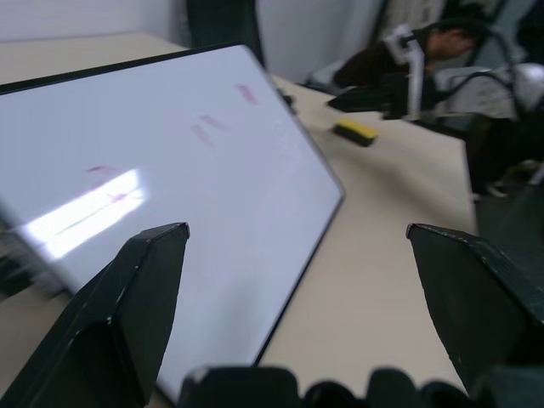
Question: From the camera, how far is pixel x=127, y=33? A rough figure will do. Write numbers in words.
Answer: Eight hundred one millimetres

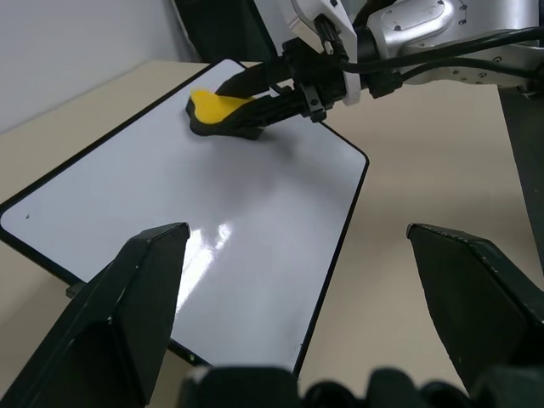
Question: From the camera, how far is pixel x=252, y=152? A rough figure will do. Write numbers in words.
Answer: Two hundred ninety-five millimetres

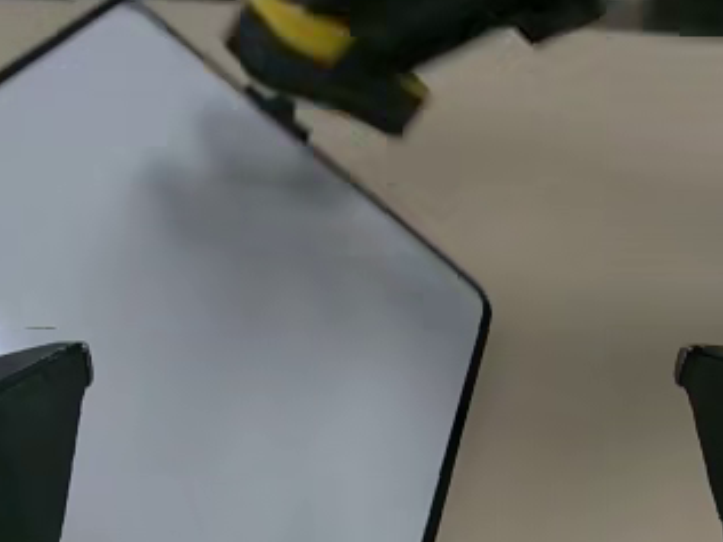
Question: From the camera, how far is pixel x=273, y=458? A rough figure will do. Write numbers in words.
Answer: Two hundred seventy millimetres

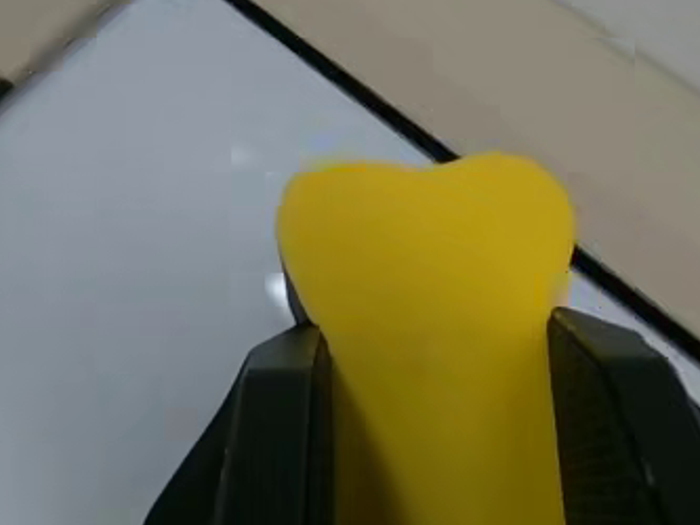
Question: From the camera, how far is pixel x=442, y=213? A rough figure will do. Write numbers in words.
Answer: One hundred two millimetres

